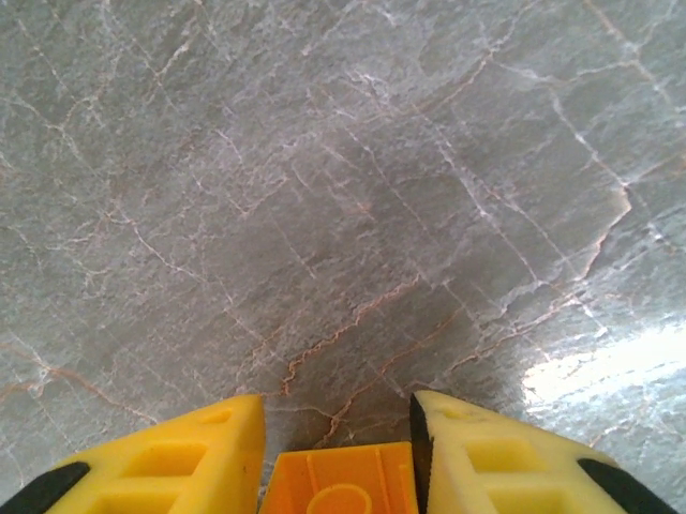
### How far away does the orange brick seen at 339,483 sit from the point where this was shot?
0.091 metres

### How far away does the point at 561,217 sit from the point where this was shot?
0.081 metres

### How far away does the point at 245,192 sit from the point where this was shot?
0.090 metres

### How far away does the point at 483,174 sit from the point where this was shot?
0.082 metres

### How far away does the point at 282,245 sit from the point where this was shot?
0.092 metres

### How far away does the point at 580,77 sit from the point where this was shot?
0.076 metres

